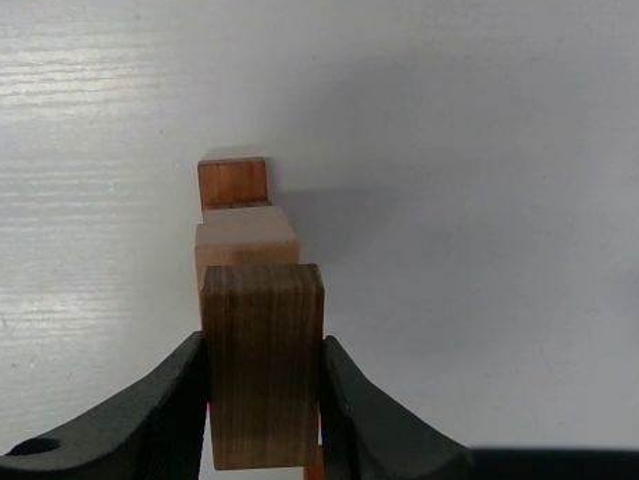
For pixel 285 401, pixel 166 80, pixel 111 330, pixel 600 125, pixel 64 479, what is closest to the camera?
pixel 64 479

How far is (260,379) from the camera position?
0.14 meters

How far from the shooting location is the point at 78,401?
10.44 inches

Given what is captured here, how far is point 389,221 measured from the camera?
0.27 metres

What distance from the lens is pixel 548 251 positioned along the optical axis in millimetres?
294

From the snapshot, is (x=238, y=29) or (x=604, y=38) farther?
(x=604, y=38)

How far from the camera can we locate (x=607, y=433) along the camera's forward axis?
0.34 meters

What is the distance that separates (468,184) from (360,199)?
0.06 m

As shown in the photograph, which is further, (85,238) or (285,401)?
(85,238)

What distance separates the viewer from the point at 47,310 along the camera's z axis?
251mm

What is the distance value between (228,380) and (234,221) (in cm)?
6.5

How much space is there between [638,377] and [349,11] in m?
0.27

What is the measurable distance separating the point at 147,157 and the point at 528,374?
0.779ft

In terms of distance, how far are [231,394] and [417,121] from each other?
0.557 feet

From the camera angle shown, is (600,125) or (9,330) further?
(600,125)

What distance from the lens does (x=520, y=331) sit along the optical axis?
30.4cm

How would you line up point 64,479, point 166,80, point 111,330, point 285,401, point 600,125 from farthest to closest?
point 600,125 → point 111,330 → point 166,80 → point 285,401 → point 64,479

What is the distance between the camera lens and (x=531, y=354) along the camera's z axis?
30.9 centimetres

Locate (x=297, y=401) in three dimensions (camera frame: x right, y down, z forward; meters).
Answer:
(-0.006, 0.044, 0.145)

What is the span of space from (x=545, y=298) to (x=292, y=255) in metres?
0.19

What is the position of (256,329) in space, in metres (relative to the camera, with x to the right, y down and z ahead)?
(-0.016, 0.023, 0.137)

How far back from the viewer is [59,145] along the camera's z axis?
234 millimetres

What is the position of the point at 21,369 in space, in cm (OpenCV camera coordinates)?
(-14.7, 6.4, 25.6)
